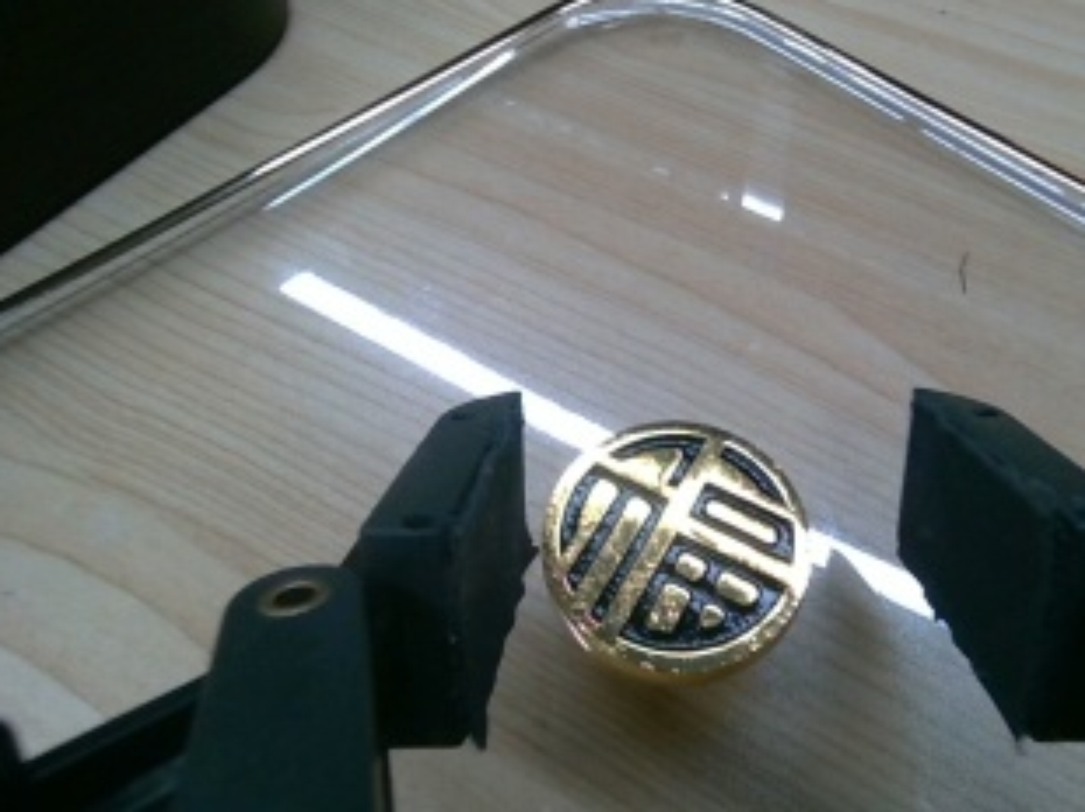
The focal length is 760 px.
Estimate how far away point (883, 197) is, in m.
0.168
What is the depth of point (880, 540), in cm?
12.4
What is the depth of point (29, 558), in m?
0.120
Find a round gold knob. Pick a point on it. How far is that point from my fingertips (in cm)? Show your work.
Where the fingertips would meet: at (710, 436), depth ≈ 11.2 cm
Round gold knob: at (673, 530), depth ≈ 10.3 cm
Forward = object depth - fingertip depth = 10.3 - 11.2 = -0.9 cm
Right of the fingertips ≈ -0.6 cm
Down from the fingertips ≈ 1.2 cm
Total distance = √(forward² + right² + down²) = √((-0.9)² + (-0.6)² + 1.2²) = 1.6 cm
